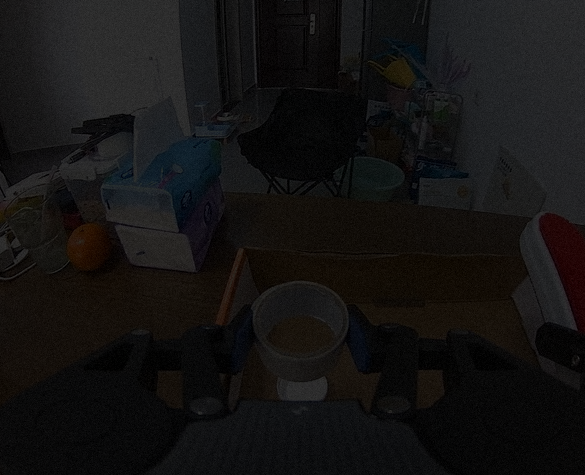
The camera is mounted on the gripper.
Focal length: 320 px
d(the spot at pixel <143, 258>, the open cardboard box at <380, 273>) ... 27.7 cm.
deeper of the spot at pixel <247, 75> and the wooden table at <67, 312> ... The spot at pixel <247, 75>.
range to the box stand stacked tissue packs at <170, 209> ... 30.8 cm.
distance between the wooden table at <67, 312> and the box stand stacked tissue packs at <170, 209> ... 19.4 cm.
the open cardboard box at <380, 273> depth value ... 30.6 cm.
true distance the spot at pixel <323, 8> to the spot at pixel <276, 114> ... 316.7 cm.
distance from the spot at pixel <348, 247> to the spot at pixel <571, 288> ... 29.6 cm.
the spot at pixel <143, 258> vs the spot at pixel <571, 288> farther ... The spot at pixel <143, 258>.
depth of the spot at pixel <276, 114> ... 155.8 cm.
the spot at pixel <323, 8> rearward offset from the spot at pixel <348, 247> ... 309.6 cm.
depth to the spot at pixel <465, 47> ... 147.9 cm.
